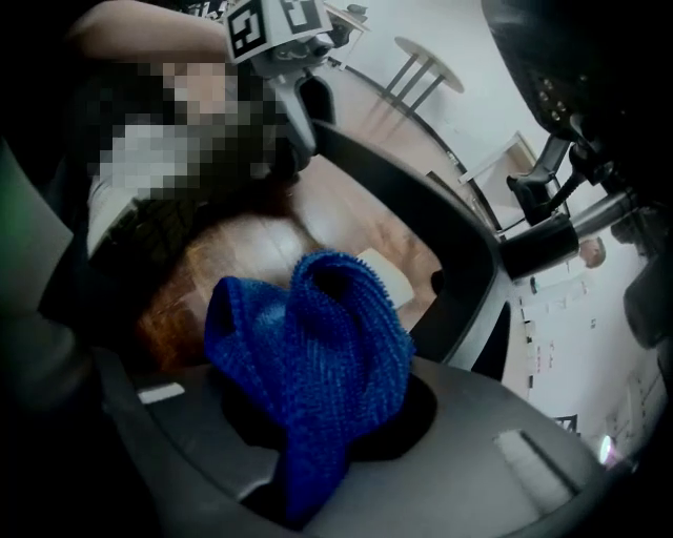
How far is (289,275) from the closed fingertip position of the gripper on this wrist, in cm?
10.3

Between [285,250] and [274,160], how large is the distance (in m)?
0.15

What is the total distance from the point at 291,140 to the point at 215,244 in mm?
153

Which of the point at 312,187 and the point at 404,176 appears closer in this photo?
the point at 404,176

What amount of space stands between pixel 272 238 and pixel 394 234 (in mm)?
242

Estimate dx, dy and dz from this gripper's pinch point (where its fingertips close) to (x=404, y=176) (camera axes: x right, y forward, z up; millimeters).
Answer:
(81, 37, 143)

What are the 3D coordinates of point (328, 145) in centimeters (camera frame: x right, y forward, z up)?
(-0.5, 16.6, 14.2)

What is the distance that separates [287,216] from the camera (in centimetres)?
22.1

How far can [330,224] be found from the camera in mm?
251

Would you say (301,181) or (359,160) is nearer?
(359,160)

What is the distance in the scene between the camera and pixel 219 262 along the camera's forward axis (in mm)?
158

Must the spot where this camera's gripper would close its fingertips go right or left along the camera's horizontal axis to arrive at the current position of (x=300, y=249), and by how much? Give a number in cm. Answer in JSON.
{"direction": "left", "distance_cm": 3.6}

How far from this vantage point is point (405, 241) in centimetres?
32.9

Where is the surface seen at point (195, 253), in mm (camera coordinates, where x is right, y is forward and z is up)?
(-156, 148, 11)

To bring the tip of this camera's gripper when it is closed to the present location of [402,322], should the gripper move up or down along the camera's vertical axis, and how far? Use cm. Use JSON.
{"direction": "down", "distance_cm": 4.6}

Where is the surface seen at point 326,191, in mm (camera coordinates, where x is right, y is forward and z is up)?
(-11, 275, 130)

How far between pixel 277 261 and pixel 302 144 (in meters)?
0.14

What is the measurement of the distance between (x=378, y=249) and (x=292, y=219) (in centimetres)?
15.6

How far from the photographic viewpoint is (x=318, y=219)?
24.3 centimetres

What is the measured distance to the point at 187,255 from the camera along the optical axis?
5.62 inches

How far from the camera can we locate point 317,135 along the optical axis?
6.45 inches

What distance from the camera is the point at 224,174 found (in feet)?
0.48

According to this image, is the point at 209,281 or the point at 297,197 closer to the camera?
the point at 209,281

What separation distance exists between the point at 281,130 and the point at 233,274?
0.18 metres

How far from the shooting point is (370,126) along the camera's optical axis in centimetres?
56.7
